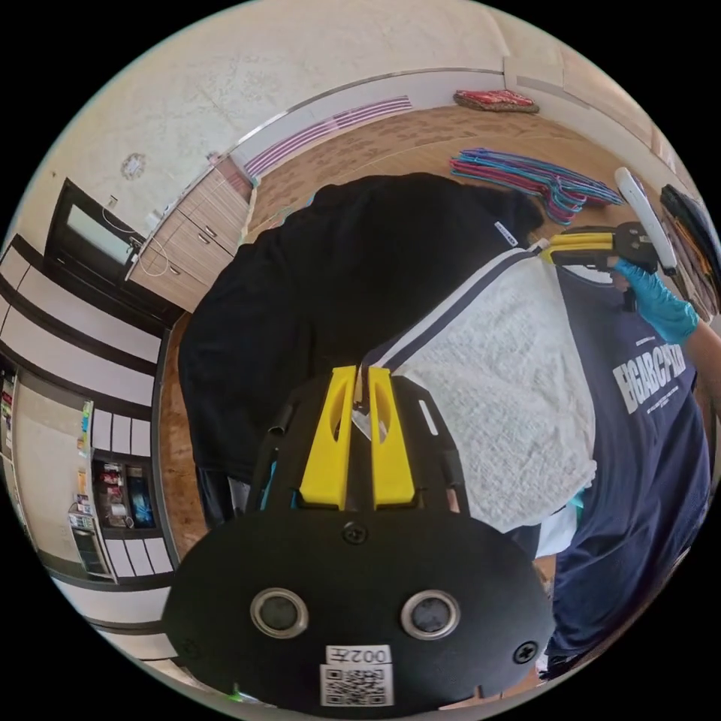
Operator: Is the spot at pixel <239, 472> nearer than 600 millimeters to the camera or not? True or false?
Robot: true
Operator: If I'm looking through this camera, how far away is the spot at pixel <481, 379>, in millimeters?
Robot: 189 millimeters
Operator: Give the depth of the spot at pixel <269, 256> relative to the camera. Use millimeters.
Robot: 339 millimeters
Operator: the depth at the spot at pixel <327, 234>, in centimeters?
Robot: 31 centimeters
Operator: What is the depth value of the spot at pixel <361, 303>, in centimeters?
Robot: 26 centimeters
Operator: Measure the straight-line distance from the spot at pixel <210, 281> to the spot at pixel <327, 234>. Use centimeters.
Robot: 170 centimeters
